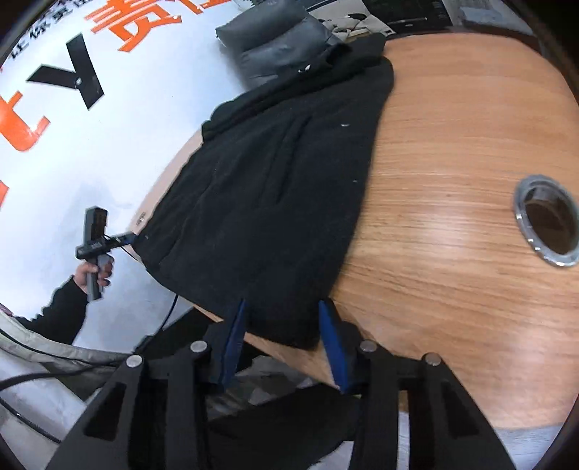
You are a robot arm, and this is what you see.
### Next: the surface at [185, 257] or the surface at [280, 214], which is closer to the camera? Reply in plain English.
Comparing how far the surface at [185, 257] and the surface at [280, 214] are from the camera, the nearer is the surface at [280, 214].

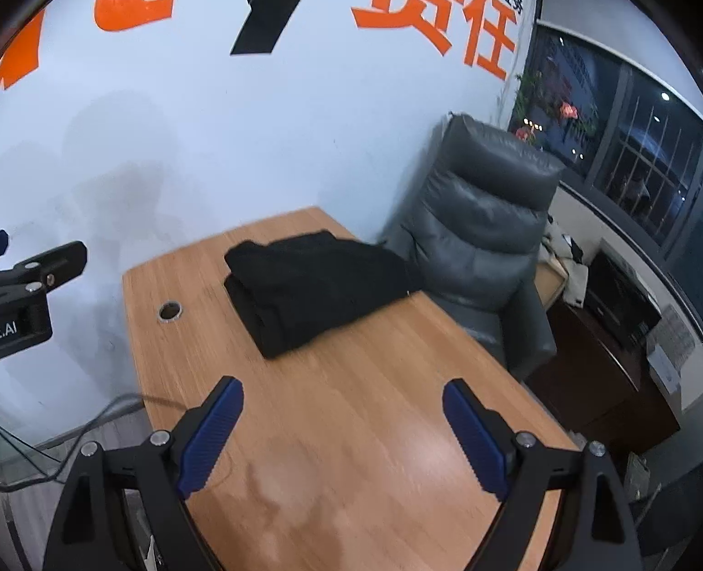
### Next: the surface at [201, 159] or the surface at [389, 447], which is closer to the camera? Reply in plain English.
Comparing how far the surface at [201, 159] and the surface at [389, 447] are from the camera, the nearer is the surface at [389, 447].

